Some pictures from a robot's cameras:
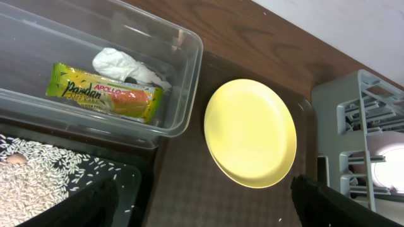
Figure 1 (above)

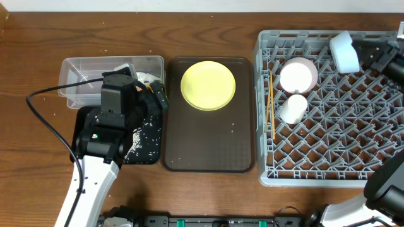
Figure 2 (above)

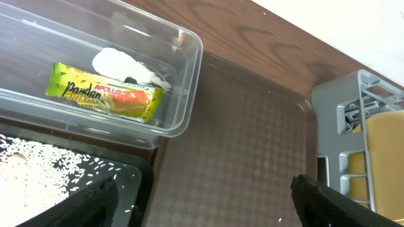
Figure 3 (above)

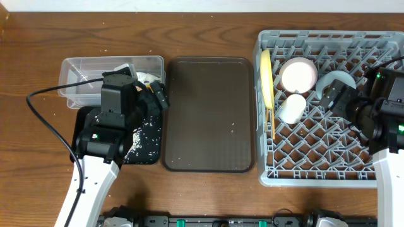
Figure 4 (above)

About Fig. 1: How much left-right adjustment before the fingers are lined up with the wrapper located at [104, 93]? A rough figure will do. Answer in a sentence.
For the fingers to line up with the wrapper located at [104, 93], the hand should shift 133 mm left.
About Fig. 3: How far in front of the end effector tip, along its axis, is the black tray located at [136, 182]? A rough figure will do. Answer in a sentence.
The axial distance from the jaws to the black tray located at [136, 182] is 132 mm.
